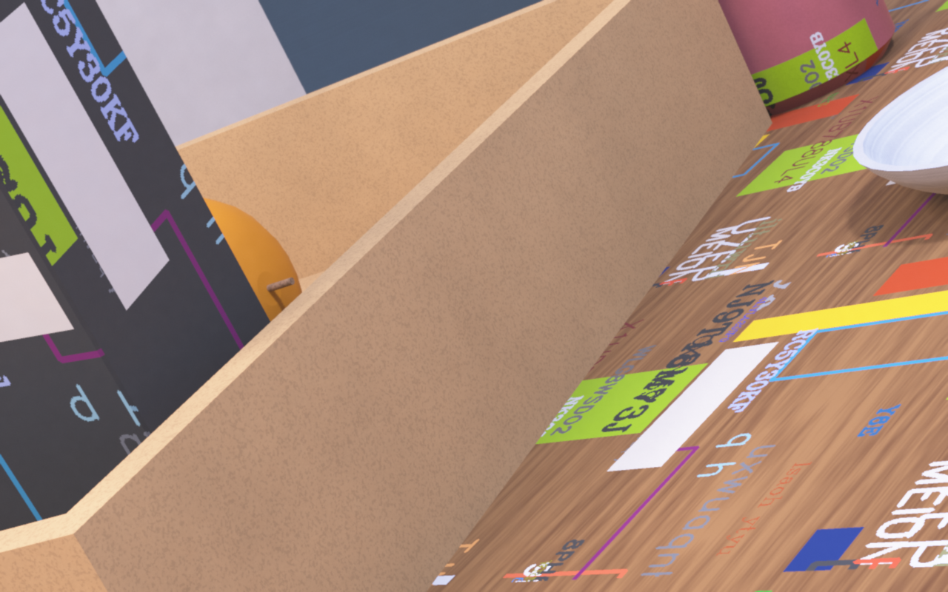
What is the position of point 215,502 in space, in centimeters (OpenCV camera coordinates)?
(-5.6, 4.5, 41.7)

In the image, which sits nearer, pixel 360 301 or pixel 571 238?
pixel 360 301

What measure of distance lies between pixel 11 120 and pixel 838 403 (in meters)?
0.204

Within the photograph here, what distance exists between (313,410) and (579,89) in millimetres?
189

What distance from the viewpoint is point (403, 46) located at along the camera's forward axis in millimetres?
3999

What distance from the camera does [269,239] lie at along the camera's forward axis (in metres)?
0.659

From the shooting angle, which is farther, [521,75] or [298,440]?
[521,75]

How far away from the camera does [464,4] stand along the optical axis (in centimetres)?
390.7

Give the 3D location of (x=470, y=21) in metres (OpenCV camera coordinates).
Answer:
(-0.007, -0.561, 3.918)

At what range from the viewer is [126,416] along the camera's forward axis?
17.65 inches

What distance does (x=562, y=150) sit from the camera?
1.912 ft

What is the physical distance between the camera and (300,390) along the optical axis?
1.477 ft

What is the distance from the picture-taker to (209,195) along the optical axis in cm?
83.1

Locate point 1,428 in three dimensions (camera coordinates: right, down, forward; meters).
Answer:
(-0.115, 0.032, 0.467)

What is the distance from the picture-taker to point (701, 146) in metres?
0.664

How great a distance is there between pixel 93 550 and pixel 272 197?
44.4cm

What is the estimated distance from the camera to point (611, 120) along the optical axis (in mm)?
614

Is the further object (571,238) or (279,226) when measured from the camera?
(279,226)

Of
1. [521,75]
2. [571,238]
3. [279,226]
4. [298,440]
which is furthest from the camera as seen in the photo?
[279,226]

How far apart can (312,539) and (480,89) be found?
0.344m

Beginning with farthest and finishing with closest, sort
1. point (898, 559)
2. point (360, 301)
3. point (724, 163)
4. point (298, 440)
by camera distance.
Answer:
1. point (724, 163)
2. point (360, 301)
3. point (298, 440)
4. point (898, 559)

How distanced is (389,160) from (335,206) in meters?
0.037

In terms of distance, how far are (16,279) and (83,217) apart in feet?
0.068
